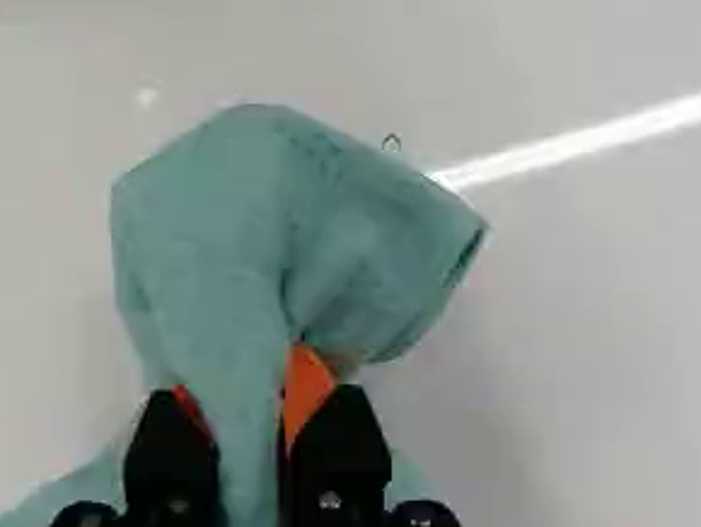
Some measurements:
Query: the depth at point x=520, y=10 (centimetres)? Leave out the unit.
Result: 36.1
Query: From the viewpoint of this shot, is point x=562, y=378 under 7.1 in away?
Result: Nope.
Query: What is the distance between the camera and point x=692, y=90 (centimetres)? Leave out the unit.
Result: 34.5
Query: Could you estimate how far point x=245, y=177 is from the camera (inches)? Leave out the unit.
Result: 5.7
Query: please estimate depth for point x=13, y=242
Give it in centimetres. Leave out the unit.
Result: 29.5
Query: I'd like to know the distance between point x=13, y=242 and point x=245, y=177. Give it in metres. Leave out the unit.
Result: 0.221
